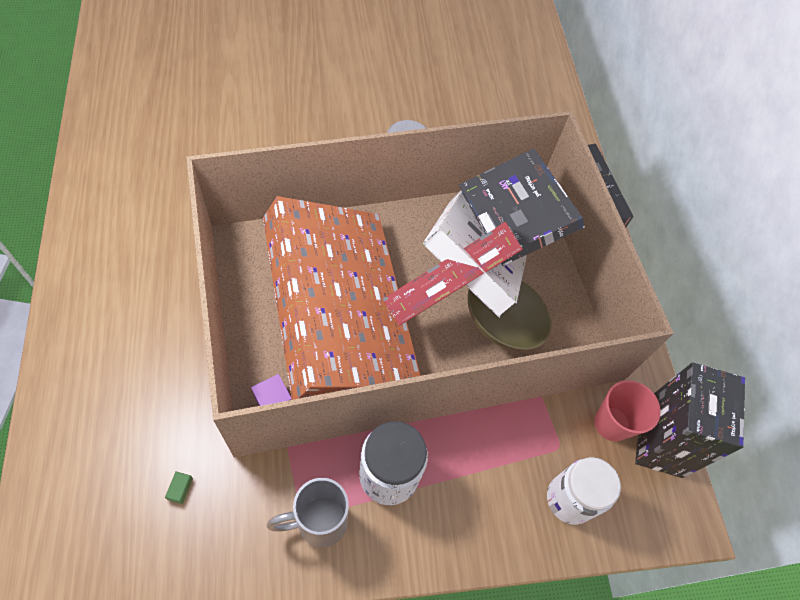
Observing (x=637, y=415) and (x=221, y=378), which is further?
(x=637, y=415)

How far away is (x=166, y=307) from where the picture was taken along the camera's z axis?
1.01 metres

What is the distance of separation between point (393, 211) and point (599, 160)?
0.39m

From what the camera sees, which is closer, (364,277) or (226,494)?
(226,494)

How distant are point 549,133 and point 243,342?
59.5 cm

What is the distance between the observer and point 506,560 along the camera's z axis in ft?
2.89

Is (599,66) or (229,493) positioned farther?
(599,66)

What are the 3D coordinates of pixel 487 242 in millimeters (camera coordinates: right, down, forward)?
(118, -78, 882)

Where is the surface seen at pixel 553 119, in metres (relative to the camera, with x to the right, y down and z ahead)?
(0.245, -0.288, 1.045)

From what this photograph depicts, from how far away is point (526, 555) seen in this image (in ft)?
2.90

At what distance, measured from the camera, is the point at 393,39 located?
133.8 cm

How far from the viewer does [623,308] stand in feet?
3.20

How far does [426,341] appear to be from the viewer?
102.0cm

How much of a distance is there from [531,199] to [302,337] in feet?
1.26

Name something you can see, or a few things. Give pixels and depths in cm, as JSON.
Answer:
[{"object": "block", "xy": [179, 487], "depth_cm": 87.0}]

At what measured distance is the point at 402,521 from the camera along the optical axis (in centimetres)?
89.3

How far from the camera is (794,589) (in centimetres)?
173.7

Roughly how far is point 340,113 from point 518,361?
642 mm
